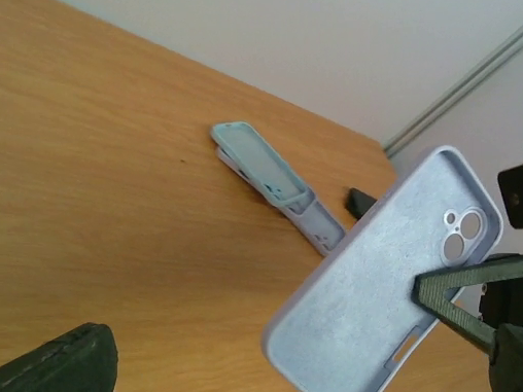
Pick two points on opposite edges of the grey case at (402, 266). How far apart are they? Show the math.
Physical span ≈ 14.9 cm
Edge pixels: (299, 388), (478, 179)
Span in the image = √((478 - 299)² + (388 - 179)²) = 275 px
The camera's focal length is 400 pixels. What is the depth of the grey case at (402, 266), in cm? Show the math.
Depth = focal length × physical span / span in the image = 400 × 14.9 / 275 = 21.7 cm
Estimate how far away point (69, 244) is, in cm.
34.9
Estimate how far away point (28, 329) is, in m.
0.29
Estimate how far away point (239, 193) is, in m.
0.53
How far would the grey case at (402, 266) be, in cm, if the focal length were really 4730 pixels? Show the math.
Depth = focal length × physical span / span in the image = 4730 × 14.9 / 275 = 256.3 cm
